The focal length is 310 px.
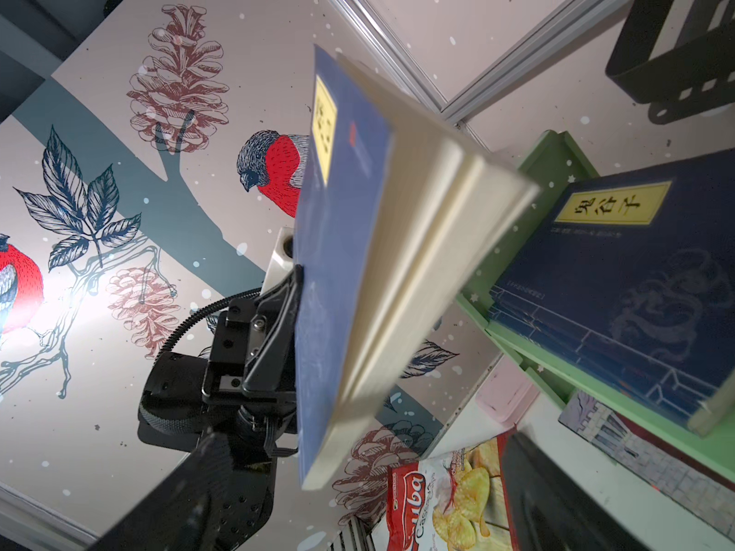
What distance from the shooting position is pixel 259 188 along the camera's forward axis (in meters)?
0.594

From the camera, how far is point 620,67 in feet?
0.799

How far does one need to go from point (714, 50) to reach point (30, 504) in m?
1.015

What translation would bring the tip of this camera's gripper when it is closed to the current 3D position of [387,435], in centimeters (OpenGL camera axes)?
(4.6, -28.7, -60.7)

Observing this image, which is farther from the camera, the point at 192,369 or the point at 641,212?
the point at 192,369

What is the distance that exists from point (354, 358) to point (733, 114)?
0.523m

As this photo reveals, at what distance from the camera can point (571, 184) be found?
30.0cm

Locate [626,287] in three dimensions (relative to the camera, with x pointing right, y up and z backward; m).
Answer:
(0.168, -0.007, -0.201)

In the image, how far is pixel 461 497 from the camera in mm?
477

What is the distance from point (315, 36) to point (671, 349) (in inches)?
26.62

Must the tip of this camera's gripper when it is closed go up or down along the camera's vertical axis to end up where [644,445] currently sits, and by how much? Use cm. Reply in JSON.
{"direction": "down", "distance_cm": 9.7}

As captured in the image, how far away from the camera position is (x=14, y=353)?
1.718ft

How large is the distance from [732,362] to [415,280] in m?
0.172

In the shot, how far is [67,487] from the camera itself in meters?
0.560

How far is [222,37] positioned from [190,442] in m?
0.614

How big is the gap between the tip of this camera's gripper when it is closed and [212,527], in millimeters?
46

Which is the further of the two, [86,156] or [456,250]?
[86,156]

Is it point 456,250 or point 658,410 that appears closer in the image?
point 456,250

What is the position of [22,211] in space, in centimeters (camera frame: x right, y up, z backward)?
(-57.4, 9.8, -50.9)

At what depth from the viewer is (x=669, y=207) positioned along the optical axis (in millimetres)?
197

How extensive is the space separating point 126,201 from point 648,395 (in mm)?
714

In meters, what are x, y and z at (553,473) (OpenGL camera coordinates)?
(0.045, -0.045, -0.076)

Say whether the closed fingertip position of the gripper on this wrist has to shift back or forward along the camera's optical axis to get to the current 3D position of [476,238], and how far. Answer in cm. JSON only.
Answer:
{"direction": "back", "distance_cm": 2.9}

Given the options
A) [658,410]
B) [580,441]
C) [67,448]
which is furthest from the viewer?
[67,448]

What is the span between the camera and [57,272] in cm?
52.8

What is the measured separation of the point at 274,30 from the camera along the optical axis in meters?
0.567

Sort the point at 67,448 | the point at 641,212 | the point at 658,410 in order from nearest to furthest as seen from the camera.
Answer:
the point at 658,410
the point at 641,212
the point at 67,448
